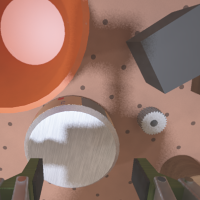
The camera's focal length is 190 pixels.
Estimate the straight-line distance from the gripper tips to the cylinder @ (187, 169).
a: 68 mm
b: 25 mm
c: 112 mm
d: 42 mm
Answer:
c
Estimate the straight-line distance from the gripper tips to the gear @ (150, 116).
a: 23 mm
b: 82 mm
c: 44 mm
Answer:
b
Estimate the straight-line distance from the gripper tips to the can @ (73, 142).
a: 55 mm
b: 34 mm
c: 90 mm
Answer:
b
